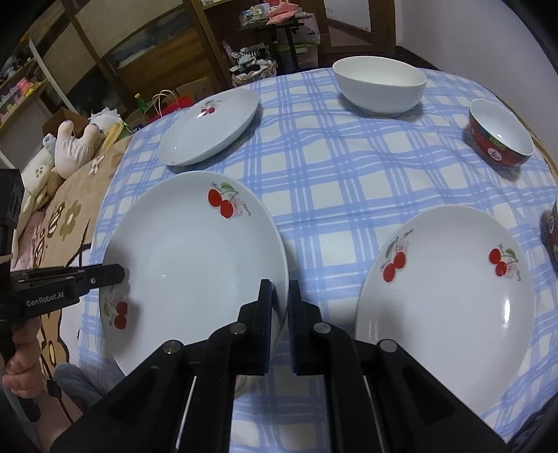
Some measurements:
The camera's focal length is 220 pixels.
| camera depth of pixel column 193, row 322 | 15 cm |
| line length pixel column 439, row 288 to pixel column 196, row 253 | 21 cm |
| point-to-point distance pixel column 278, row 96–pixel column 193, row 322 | 34 cm |
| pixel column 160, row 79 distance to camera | 99 cm |
